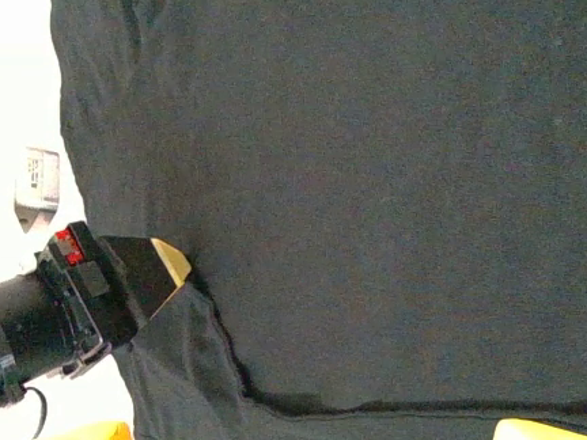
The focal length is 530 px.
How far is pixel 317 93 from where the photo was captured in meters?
0.255

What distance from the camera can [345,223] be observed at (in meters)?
0.256

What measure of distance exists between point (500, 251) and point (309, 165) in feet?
0.356

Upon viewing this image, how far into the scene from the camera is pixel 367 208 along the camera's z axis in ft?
0.797

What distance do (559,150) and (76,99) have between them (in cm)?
44.3

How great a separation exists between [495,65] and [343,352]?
15.9 centimetres

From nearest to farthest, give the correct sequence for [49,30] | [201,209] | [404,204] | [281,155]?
[404,204], [281,155], [201,209], [49,30]

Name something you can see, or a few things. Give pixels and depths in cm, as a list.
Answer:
- cloth [412,196]: 22.2 cm

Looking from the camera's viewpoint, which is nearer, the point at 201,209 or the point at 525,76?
the point at 525,76

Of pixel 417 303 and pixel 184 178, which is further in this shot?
pixel 184 178

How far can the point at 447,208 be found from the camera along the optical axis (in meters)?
0.210

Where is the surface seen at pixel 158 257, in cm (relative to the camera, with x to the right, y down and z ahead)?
(-8.4, 2.4, 33.3)

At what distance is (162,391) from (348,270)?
11.26 inches

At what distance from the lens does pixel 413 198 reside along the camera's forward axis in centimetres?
22.2

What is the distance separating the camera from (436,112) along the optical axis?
8.11 inches

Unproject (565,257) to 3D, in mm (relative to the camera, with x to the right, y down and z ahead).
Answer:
(93, 13, 177)

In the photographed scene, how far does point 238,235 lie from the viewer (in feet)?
1.082

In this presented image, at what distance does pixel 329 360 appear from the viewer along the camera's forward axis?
284mm
